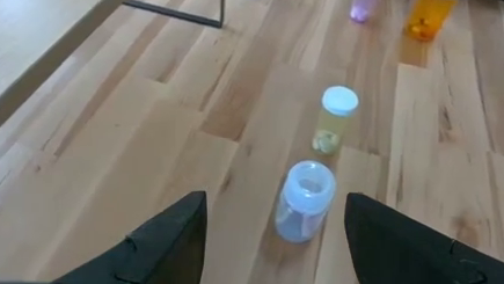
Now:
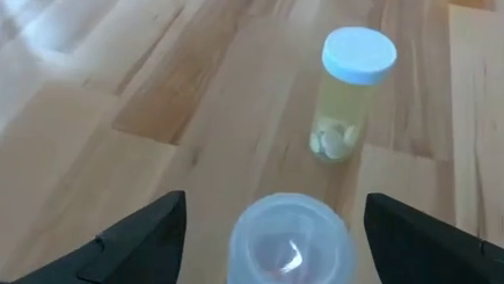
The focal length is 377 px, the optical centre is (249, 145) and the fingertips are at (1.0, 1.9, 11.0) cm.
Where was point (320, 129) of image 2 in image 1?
[318, 136]
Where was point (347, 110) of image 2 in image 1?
[333, 127]
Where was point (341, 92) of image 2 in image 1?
[330, 118]
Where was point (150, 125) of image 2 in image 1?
[222, 130]
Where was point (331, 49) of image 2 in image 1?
[326, 97]
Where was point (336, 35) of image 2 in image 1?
[331, 91]
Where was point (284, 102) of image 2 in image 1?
[297, 119]
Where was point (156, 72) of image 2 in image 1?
[221, 98]
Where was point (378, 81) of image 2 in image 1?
[350, 114]
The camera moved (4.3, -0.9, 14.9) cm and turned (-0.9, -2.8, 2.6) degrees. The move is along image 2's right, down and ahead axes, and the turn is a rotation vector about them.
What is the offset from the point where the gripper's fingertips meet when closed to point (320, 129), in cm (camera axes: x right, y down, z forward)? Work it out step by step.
Match in image 1: (318, 136)
Lens distortion: small
Corrected for the turn = (318, 136) rotated by (0.9, 2.8, -2.6) degrees = (337, 126)
Parallax in x = 337 - 320 = 17 px
Pixels from centre = 337 - 249 = 88 px
Depth = (focal length * move right - pixels from centre * move ahead) / parallax = (377 * 4.3 - 88 * 14.9) / 17 = (1621.1 - 1311.2) / 17 = 309.9 / 17 = 18.2 cm
Right of the camera = (x - centre x) * depth / focal length = (320 - 249) * 18.2 / 377 = 3.4 cm
Down from the camera = (y - centre y) * depth / focal length = (129 - 145) * 18.2 / 377 = -0.8 cm
Offset = (right, down, depth) - fingertips = (3.4, -0.8, 18.2) - (1.0, 1.9, 11.0) = (2.4, -2.7, 7.2) cm
Would closing now pinch that exact spot? no
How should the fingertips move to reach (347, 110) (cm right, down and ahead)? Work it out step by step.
Match in image 1: (333, 127)
Lens distortion: small
Corrected for the turn = (333, 127) rotated by (0.9, 2.8, -2.6) degrees = (352, 117)
Parallax in y = 117 - 110 = 7 px, too small to triangulate
Depth by eye ~ 15.5 cm
Right of the camera = (x - centre x) * depth / focal length = (347 - 249) * 15.5 / 377 = 4.0 cm
Down from the camera = (y - centre y) * depth / focal length = (110 - 145) * 15.5 / 377 = -1.4 cm
Offset = (right, down, depth) - fingertips = (4.0, -1.4, 15.5) - (1.0, 1.9, 11.0) = (3.0, -3.3, 4.5) cm
Would closing now pinch that exact spot? no
